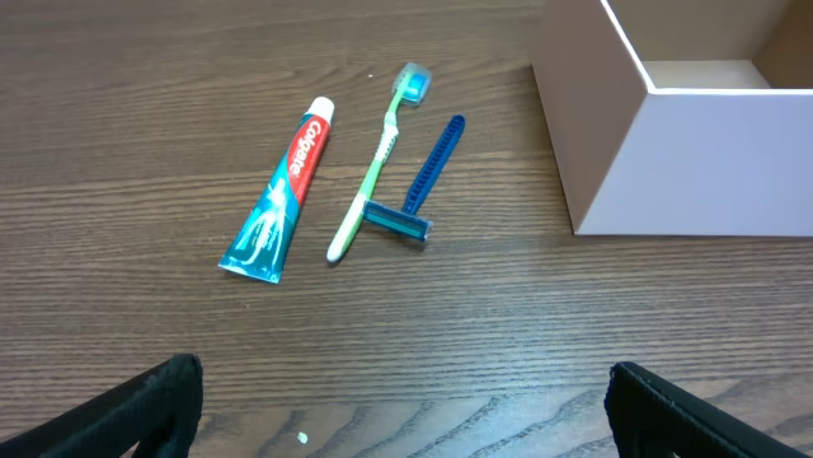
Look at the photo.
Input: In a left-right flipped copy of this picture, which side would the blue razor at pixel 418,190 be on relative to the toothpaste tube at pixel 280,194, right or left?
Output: Left.
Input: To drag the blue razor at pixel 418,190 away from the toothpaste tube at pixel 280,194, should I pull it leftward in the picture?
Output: No.
